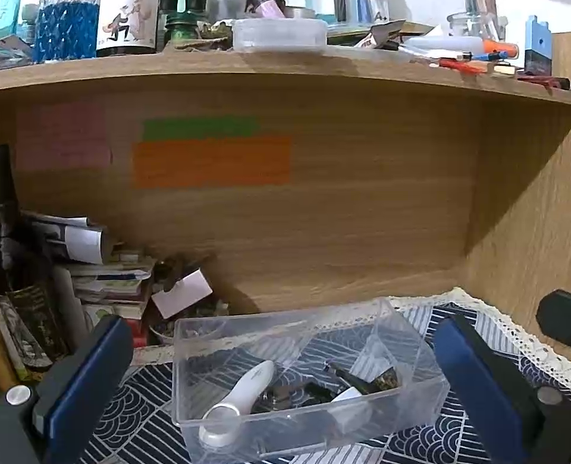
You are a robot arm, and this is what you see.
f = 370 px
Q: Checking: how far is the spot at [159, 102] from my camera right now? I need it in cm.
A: Roughly 42 centimetres.
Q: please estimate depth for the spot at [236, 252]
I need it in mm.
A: Approximately 506 millimetres.
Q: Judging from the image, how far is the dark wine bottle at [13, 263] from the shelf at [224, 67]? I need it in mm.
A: Just about 254 millimetres.
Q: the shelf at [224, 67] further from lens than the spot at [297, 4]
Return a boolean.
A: False
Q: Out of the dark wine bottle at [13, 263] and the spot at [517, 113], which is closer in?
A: The dark wine bottle at [13, 263], it seems.
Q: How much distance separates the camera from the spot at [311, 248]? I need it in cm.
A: Close to 53 centimetres.
